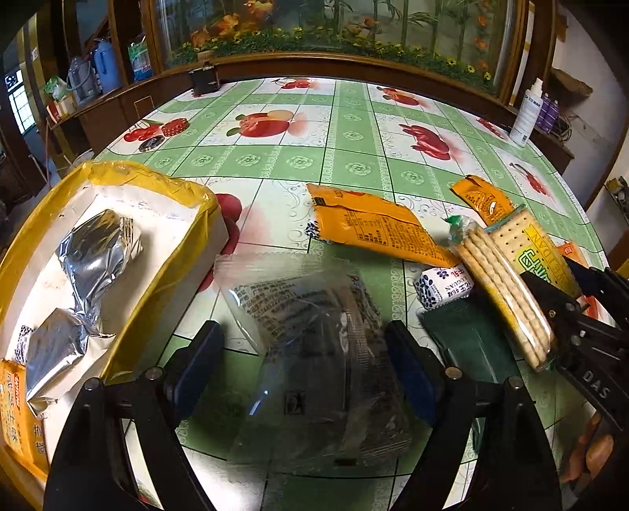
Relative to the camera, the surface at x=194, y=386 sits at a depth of 74 millimeters.
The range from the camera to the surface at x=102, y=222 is 127 millimeters.
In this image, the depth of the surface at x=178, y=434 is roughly 84 millimeters.
